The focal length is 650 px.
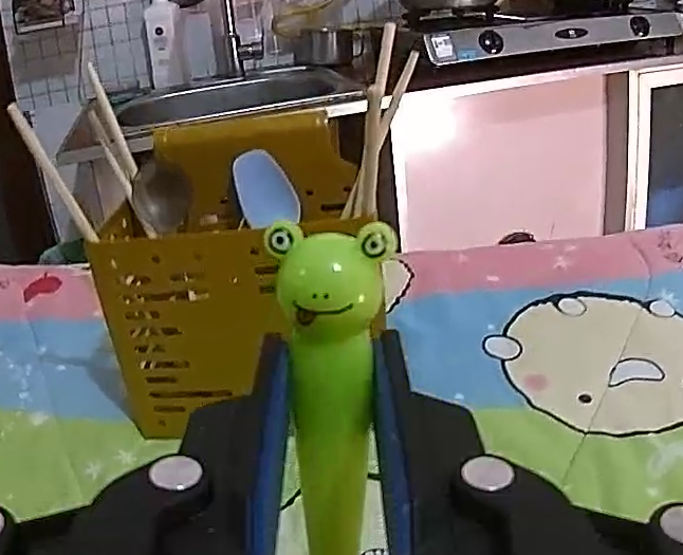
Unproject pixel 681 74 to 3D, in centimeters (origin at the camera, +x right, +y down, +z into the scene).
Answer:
(82.2, -45.9, 135.6)

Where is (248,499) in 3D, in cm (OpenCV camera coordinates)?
(-1.1, 2.8, 7.9)

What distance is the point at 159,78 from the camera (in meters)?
1.529

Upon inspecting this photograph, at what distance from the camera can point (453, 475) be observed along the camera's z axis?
0.083 m

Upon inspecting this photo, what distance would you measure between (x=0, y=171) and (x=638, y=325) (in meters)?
1.661

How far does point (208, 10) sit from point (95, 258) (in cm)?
134.9

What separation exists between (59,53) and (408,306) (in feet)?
4.628

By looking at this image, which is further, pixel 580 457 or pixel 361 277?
pixel 580 457

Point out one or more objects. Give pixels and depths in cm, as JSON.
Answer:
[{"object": "frog-handled fork", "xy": [328, 438], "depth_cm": 11.4}, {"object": "yellow caddy", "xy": [178, 332], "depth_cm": 34.4}]

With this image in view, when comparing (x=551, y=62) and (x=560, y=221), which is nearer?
(x=551, y=62)

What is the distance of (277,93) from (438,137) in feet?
1.168

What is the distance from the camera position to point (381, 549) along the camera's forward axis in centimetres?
28.3

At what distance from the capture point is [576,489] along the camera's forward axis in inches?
11.58

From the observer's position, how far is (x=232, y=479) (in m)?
0.082

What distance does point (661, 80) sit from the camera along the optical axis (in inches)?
52.98

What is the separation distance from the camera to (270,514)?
0.269 ft

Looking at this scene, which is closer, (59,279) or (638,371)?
(638,371)

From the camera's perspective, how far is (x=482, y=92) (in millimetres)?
1273
